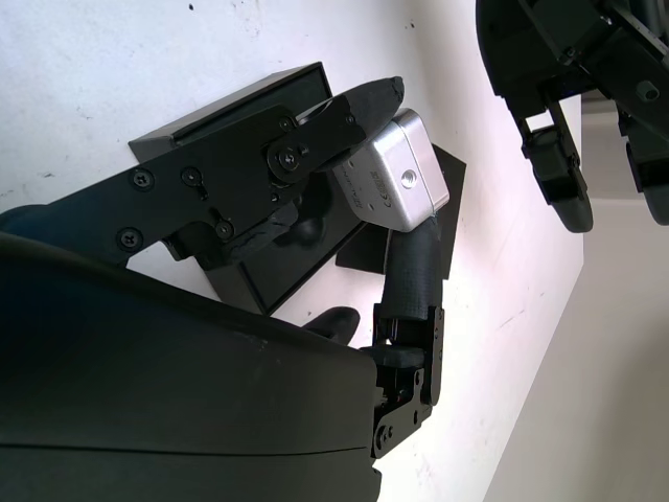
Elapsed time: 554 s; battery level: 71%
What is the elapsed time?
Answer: 554 s
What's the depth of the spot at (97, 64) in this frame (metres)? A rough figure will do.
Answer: 0.16m
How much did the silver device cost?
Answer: The photo can't tell me what it cost.
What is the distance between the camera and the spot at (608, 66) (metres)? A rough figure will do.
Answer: 0.17m
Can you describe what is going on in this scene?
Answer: A black robotic hand is gripping a small silver metal device with rounded corners above a white surface. Black box-like objects sit on the surface behind it, and part of another black gripper or robot hand shows at the upper right.
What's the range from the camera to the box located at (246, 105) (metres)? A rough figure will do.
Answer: 0.16m
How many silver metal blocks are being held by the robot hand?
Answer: Just one.
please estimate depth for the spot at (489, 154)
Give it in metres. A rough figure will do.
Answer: 0.44m
